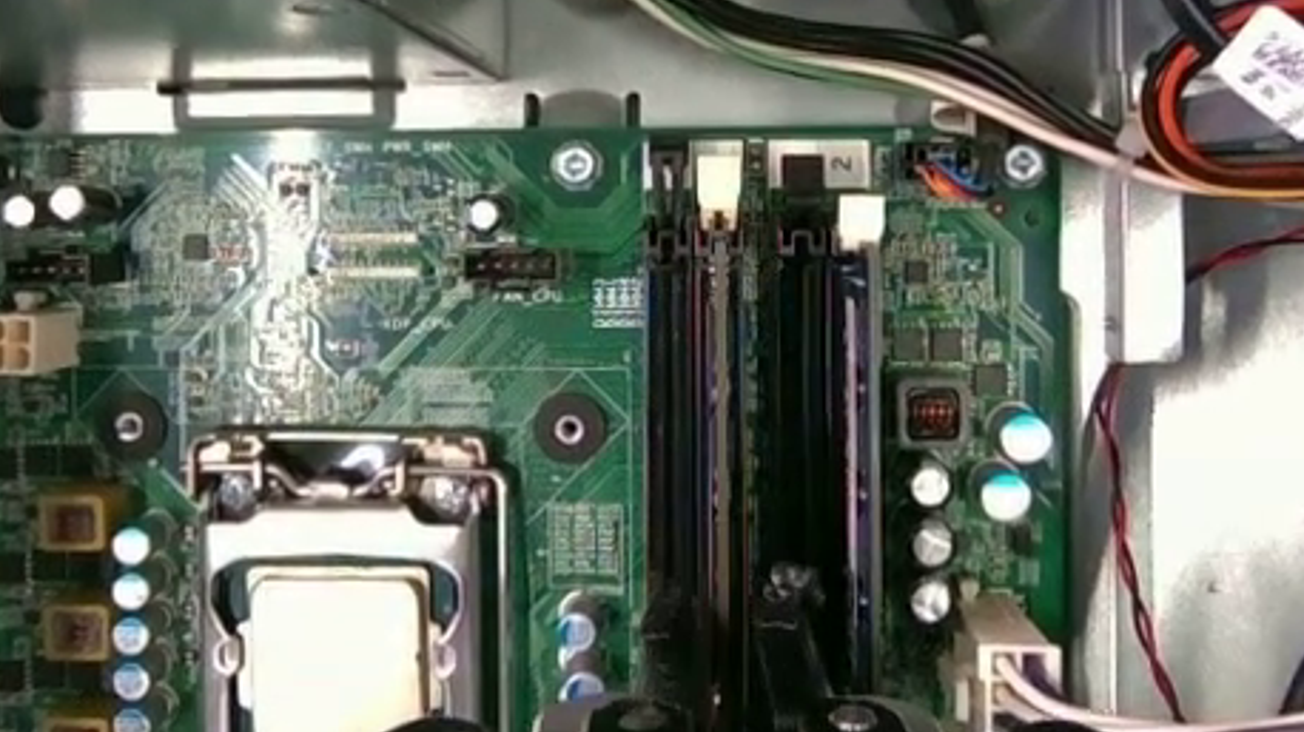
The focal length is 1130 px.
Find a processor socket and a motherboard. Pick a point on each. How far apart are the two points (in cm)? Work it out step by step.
Processor socket: at (331, 656), depth ≈ 18.2 cm
Motherboard: at (320, 274), depth ≈ 18.9 cm
Offset across the image ≈ 6.2 cm
Depth offset = 18.9 − 18.2 = 0.7 cm
Total distance = √(offset across the image² + depth offset²) = √(6.2² + 0.7²) = 6.2 cm
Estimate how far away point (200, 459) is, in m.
0.186
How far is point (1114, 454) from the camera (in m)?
0.185
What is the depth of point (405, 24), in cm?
13.9
